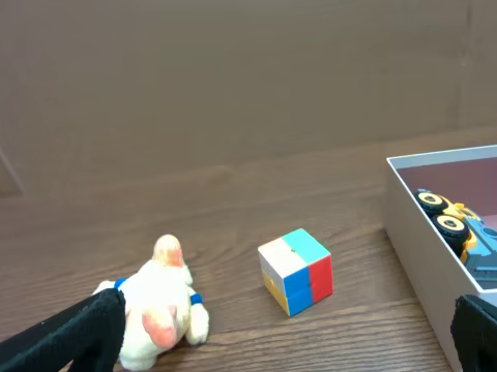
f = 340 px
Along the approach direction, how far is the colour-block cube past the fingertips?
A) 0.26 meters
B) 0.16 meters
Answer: B
